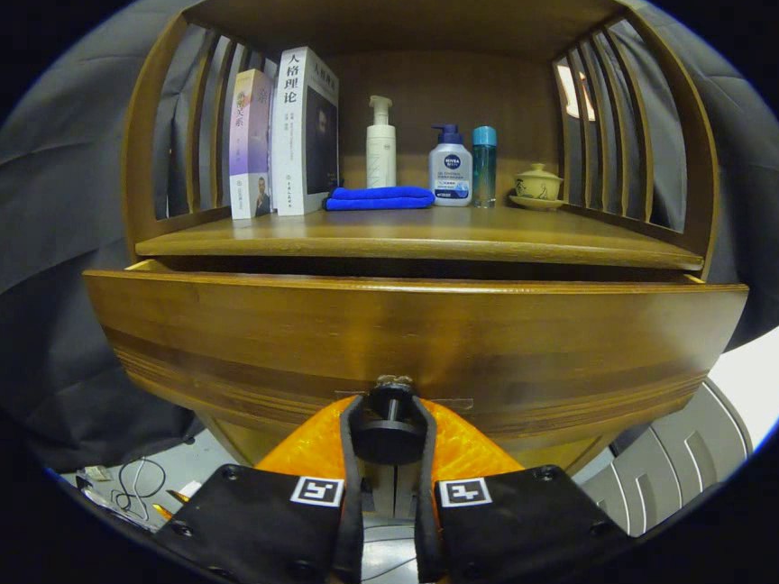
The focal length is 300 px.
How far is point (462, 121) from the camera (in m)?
0.440
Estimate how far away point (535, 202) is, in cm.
38.8
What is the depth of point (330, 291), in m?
0.136
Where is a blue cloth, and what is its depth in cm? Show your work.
Location: (398, 197)
Endpoints: (326, 199), (434, 197)
Span in the image = sqrt((434 - 326)^2 + (199 - 197)^2) = 108 px
Actual span: about 13.3 cm
Depth = focal length * actual span / span in the image = 300 * 13.3 / 108 = 36.9 cm
